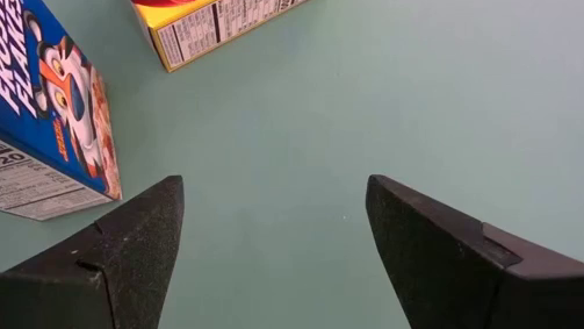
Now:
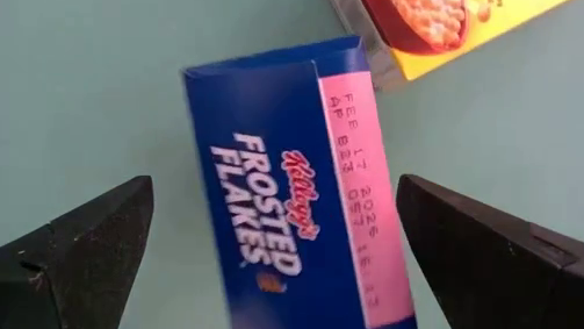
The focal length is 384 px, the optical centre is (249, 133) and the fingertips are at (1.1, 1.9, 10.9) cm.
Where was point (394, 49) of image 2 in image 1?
[138, 4]
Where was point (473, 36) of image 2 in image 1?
out of view
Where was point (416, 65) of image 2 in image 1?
[157, 14]
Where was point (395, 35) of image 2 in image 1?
out of view
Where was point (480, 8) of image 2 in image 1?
out of view
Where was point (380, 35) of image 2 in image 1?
out of view
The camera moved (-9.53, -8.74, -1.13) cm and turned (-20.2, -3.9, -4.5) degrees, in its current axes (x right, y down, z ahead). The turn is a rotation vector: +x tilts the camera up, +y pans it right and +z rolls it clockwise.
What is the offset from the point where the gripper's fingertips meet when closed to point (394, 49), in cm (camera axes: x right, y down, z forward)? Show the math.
Same point in image 1: (138, 4)
Lens distortion: small
Without the rotation = (138, 4) rotated by (20.2, 3.9, 4.5) degrees = (164, -181)
Shift in x = 164 - 394 = -230 px
Pixels from centre = 164 - 249 = -85 px
Depth = (focal length * move right - pixels from centre * move ahead) / shift = (384 * (-9.53) - (-85) * (-1.13)) / (-230) = (-3659.52 - 96.05) / (-230) = -3755.57 / (-230) = 16.3 cm
Right of the camera = (x - centre x) * depth / focal length = (394 - 249) * 16.3 / 384 = 6.2 cm
Down from the camera = (y - centre y) * depth / focal length = (49 - 133) * 16.3 / 384 = -3.6 cm
From the fingertips = (right, down, depth) - fingertips = (6.2, -3.6, 16.3) - (1.1, 1.9, 10.9) = (5.1, -5.5, 5.4) cm
Is that point where the fingertips would close? no
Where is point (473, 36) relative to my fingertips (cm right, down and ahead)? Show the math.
Same point in image 1: out of view, so can't triangulate
Estimated depth ~ 16.0 cm
Right of the camera = (x - centre x) * depth / focal length = (473 - 249) * 16.0 / 384 = 9.3 cm
Down from the camera = (y - centre y) * depth / focal length = (36 - 133) * 16.0 / 384 = -4.0 cm
From the fingertips = (right, down, depth) - fingertips = (9.3, -4.0, 16.0) - (1.1, 1.9, 10.9) = (8.2, -5.9, 5.1) cm
Is that point where the fingertips would close? no
